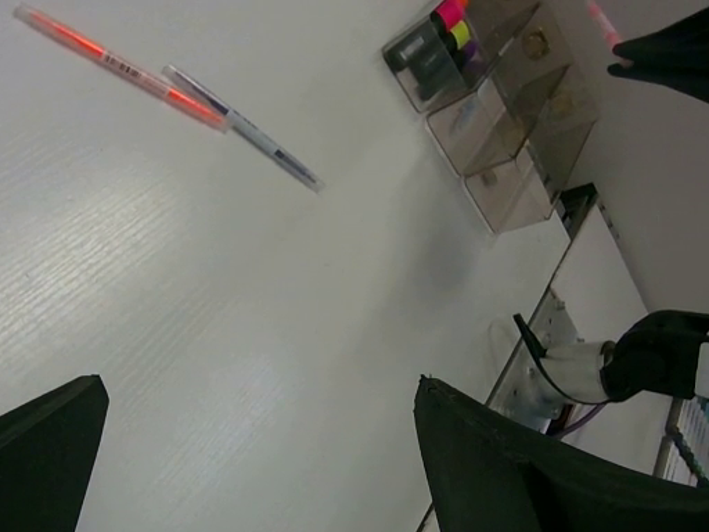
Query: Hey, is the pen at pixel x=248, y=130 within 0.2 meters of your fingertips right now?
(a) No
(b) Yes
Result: (a)
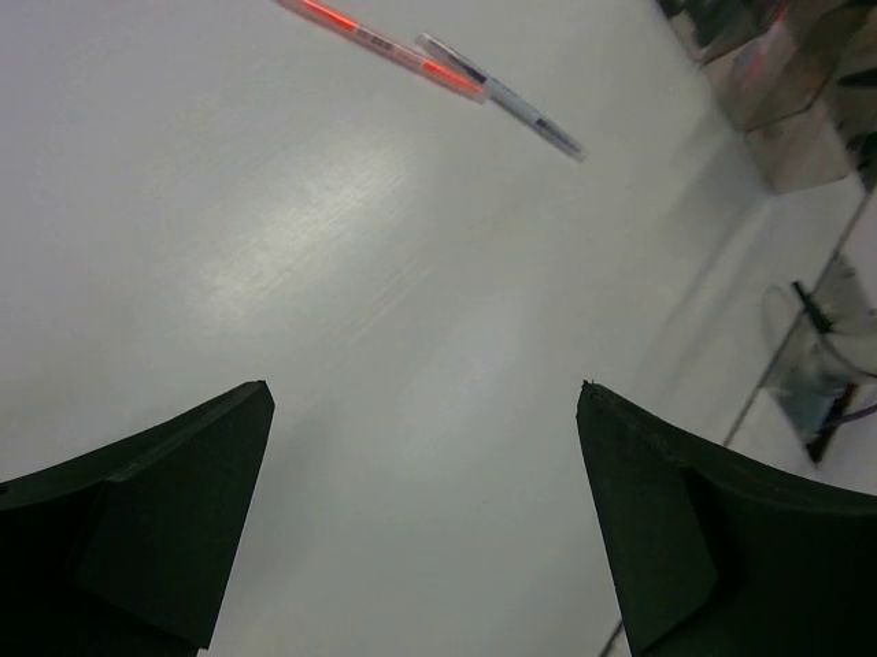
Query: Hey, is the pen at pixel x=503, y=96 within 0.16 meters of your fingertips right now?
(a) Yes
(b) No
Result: (b)
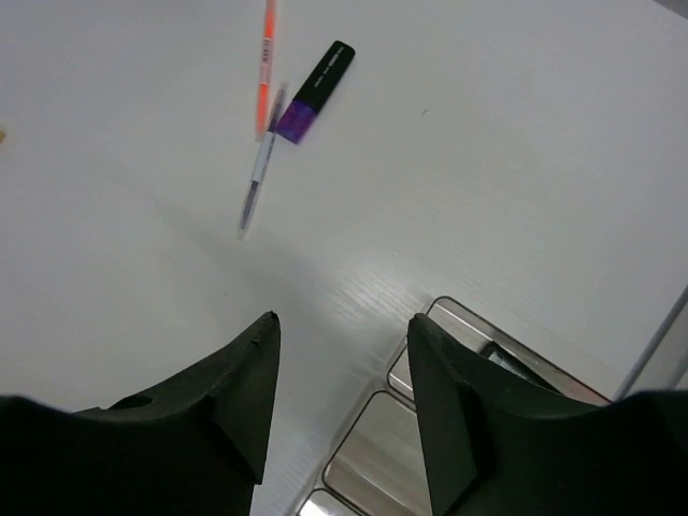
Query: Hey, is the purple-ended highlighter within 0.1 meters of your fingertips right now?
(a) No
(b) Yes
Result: (a)
